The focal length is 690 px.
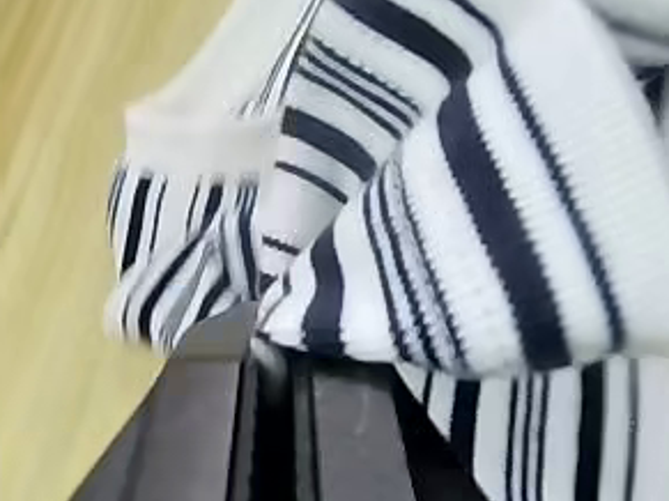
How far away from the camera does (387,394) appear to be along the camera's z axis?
68mm

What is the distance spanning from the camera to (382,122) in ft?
0.30

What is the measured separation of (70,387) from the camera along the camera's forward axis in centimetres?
19.5

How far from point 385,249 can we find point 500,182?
0.01 metres

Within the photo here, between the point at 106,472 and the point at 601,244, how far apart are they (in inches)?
1.95

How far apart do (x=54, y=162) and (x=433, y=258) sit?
206 millimetres

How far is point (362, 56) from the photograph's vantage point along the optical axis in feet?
0.30

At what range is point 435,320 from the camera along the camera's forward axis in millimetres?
68

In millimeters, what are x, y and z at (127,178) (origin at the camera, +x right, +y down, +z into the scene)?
(-64, -22, 213)

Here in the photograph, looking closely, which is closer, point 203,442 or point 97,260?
point 203,442

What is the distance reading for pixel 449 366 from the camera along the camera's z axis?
0.228 feet

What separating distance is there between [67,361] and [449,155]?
0.522 ft

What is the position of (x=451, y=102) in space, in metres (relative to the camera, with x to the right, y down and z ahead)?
(0.013, -0.017, 0.080)

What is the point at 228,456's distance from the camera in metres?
0.06

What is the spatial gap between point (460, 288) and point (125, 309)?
145 mm

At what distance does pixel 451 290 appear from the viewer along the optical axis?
2.67 inches

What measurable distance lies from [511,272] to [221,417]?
0.03 meters

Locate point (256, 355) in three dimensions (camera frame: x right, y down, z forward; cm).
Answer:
(-0.8, 1.1, 7.2)

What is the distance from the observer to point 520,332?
0.07 m
